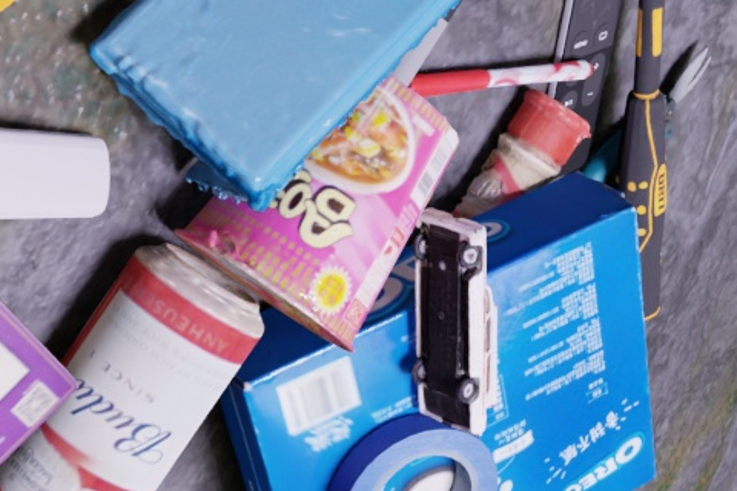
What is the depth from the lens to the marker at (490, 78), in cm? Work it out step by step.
Edges: (409, 86), (594, 68)
Real span parallel to the image plane ≈ 9.8 cm
Apparent span = √((594 - 409)² + (86 - 68)²) = 186 px
Focal length ≈ 1410 px
Distance = focal length × real span / apparent span = 1410 × 9.8 / 186 = 74.3 cm
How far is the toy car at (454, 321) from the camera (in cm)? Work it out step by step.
Edges: (457, 218), (453, 426)
Real span parallel to the image plane ≈ 10.2 cm
Apparent span = √((457 - 453)² + (426 - 218)²) = 208 px
Distance = focal length × real span / apparent span = 1410 × 10.2 / 208 = 69.1 cm
